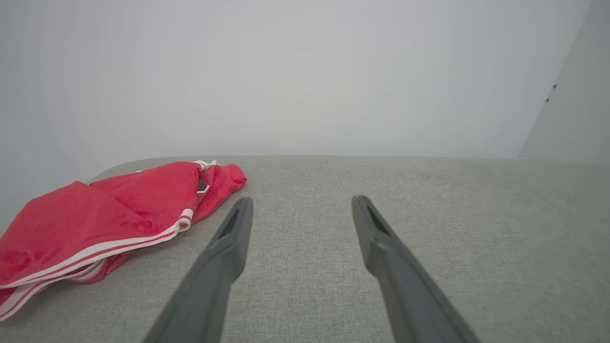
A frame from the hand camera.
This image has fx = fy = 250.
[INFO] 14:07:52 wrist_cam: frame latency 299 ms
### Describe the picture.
A crumpled red piece of fabric with white striped trim lies on a grey surface in front of pale walls, with two dark gripper fingers in the foreground.

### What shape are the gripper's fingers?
Long, with narrow rounded tips

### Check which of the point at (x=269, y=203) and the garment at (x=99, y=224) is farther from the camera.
The point at (x=269, y=203)

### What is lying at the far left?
It is a red cloth item with white trim, probably a garment.

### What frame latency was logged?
The logged frame latency was 299 ms.

